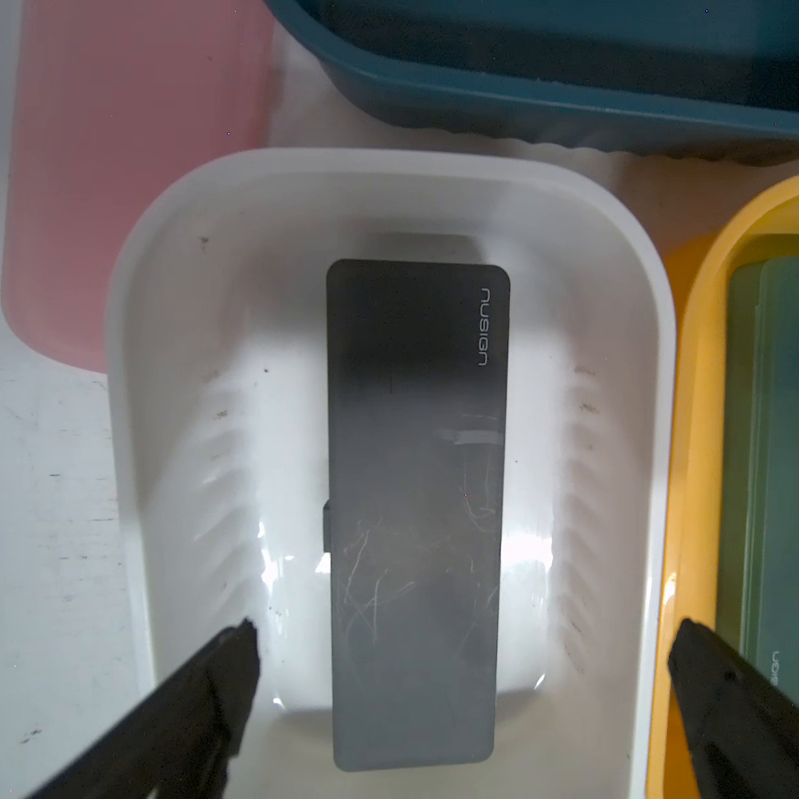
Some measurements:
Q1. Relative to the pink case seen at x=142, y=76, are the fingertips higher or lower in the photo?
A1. Lower.

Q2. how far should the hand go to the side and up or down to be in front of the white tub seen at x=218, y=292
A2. 9.0 centimeters left; 4.4 centimeters up.

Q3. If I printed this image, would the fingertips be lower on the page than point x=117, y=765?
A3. No.

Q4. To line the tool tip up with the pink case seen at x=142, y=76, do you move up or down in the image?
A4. Up.

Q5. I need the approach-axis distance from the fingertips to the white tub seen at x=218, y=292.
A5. 9.9 centimeters.

